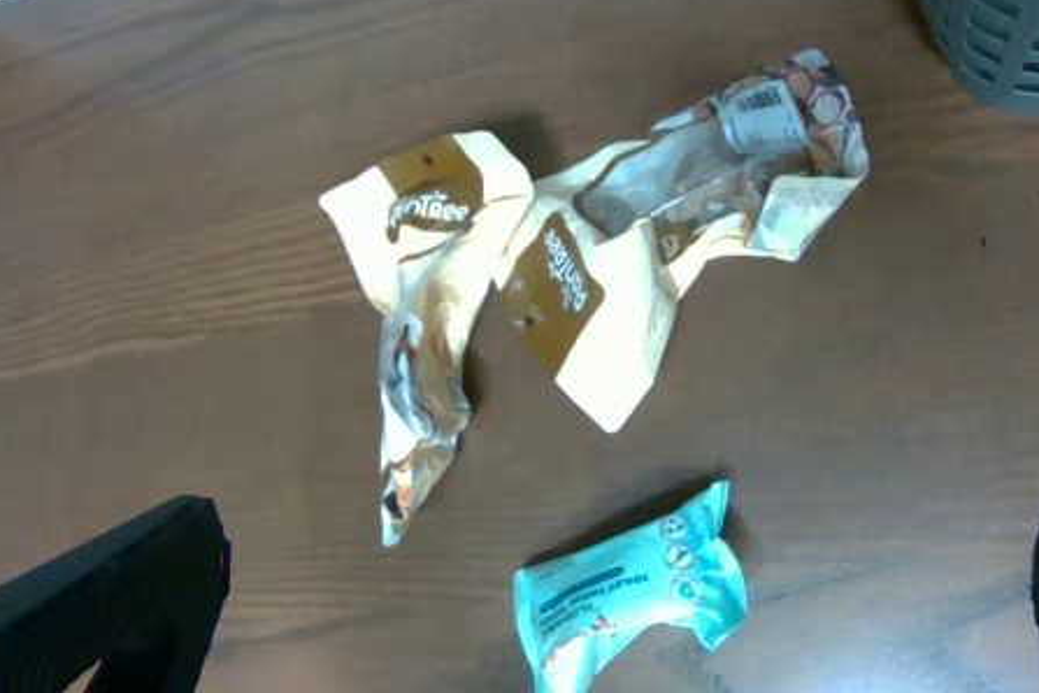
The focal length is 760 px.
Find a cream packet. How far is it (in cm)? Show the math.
Location: (728, 189)
Edges: (533, 347), (830, 66)
Apparent span = √((830 − 533)² + (347 − 66)²) = 409 px
Actual span ≈ 22.2 cm
Distance = focal length × actual span ÷ apparent span = 760 × 22.2 ÷ 409 = 41.3 cm
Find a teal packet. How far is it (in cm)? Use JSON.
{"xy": [651, 577], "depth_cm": 34.0}
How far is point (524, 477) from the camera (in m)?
0.418
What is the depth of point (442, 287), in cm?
42.2
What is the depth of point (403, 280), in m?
0.410
